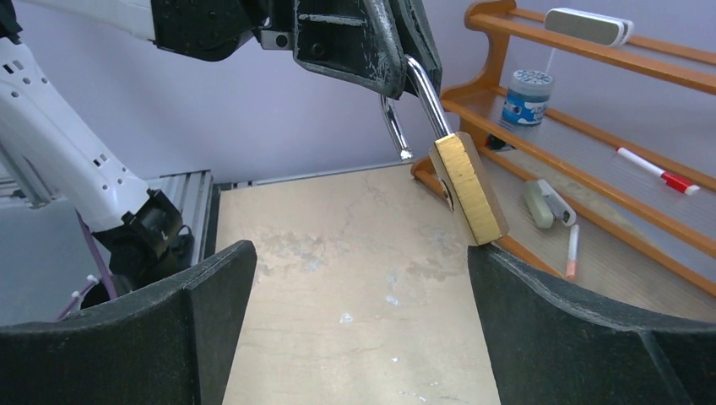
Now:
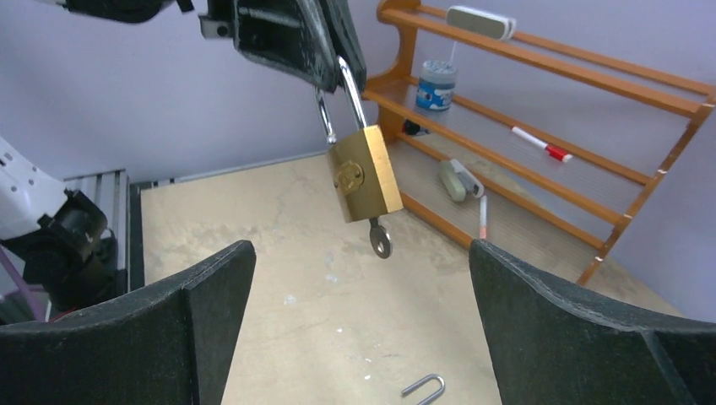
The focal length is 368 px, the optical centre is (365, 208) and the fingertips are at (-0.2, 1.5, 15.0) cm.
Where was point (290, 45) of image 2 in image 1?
[351, 51]
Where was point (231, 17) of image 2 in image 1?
[292, 26]
